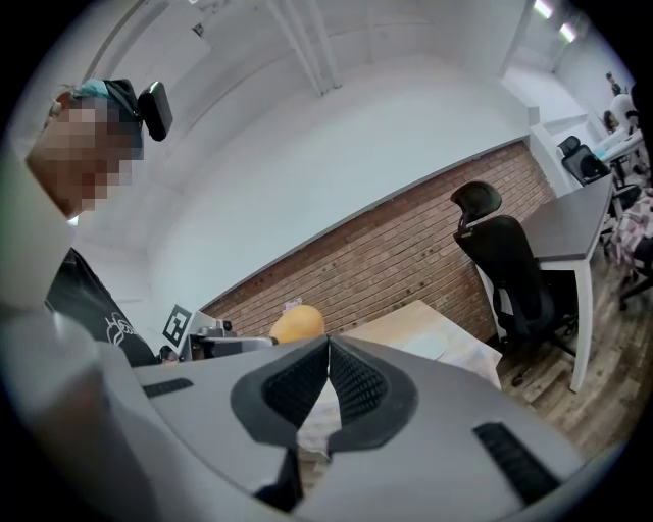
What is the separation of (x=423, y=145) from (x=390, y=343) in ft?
4.46

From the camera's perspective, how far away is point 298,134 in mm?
1178

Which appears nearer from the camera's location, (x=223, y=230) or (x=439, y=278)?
(x=439, y=278)

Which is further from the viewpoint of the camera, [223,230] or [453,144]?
[223,230]

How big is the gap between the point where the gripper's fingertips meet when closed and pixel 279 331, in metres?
0.10

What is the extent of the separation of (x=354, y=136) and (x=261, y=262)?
1.29 metres

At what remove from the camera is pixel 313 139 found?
113.5 cm

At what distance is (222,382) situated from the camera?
43 mm

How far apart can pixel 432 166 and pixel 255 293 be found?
1805 millimetres

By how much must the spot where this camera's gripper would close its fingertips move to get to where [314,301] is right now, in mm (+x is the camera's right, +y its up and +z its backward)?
(-103, -270, -1098)

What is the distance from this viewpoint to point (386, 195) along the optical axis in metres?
0.97

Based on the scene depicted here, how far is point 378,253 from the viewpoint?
1.09 meters

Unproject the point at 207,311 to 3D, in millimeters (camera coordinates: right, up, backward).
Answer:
(-1483, -621, -1560)

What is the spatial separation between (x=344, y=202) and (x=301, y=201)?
0.33 metres

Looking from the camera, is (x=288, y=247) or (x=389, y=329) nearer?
(x=389, y=329)

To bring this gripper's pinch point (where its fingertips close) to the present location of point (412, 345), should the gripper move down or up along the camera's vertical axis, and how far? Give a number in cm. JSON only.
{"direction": "down", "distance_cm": 24.7}

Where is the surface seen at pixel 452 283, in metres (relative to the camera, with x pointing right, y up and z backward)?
(0.898, -0.167, -0.937)

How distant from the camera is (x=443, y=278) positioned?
37.73 inches

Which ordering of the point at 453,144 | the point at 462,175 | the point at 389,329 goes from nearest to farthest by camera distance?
1. the point at 389,329
2. the point at 453,144
3. the point at 462,175

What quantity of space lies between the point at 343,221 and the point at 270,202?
63.7 centimetres

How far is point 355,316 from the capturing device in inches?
43.84

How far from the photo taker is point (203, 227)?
1425 mm

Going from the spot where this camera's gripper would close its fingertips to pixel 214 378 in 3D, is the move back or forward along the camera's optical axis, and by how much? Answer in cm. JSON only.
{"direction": "back", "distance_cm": 6.2}

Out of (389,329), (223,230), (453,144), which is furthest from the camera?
(223,230)

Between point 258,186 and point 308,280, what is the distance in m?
0.96

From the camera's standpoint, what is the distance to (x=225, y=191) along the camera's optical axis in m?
1.36

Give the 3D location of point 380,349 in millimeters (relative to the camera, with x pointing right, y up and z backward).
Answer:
(32, -56, -87)
